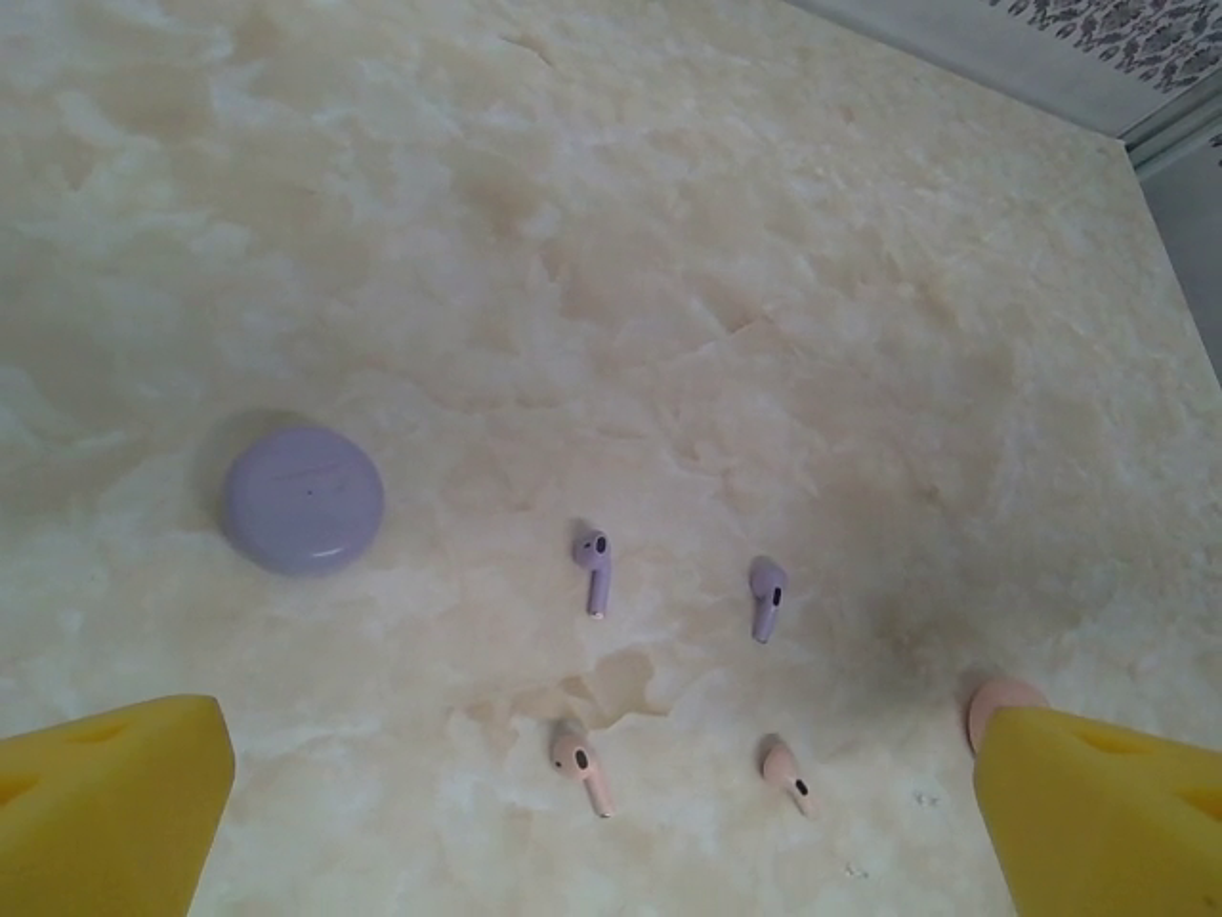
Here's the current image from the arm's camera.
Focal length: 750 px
[request] the closed lilac case how wide
A rough figure will do.
[reply] 48 mm
